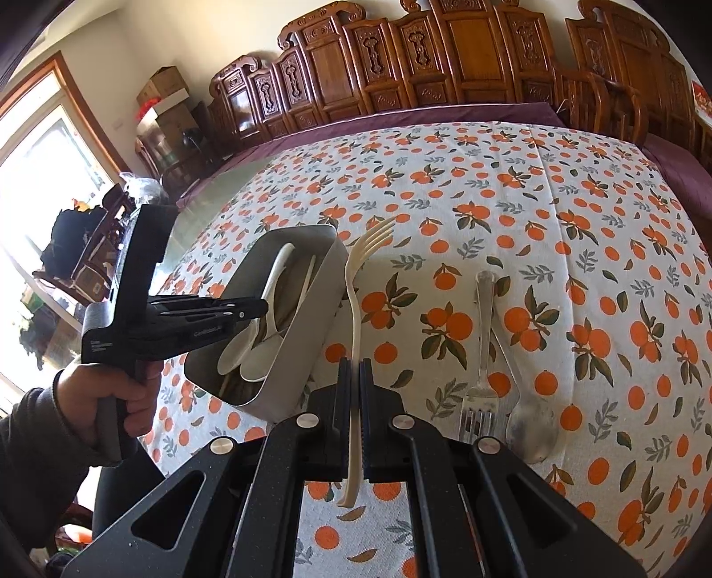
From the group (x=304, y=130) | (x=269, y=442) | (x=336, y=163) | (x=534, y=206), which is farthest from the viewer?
(x=304, y=130)

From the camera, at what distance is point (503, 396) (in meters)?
0.181

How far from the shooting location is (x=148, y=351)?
0.466ft

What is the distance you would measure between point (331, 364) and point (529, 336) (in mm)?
182

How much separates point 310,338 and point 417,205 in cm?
23.3

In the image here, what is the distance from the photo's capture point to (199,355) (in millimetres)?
260

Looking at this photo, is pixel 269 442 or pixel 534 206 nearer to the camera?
pixel 269 442

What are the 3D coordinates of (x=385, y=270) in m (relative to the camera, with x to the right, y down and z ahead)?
(0.034, -0.032, 0.301)

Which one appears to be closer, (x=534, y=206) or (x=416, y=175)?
(x=534, y=206)

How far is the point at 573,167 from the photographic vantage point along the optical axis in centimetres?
29.9

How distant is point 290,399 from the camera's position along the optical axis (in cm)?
22.6

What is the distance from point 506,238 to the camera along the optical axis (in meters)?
0.268

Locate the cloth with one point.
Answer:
(571,463)

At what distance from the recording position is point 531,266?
237 millimetres

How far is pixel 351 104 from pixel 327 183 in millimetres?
988

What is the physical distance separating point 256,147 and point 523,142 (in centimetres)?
159.9

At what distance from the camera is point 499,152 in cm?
37.9

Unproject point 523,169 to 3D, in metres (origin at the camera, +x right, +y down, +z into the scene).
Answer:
(0.262, -0.203, 0.332)

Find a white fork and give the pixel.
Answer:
(356,326)
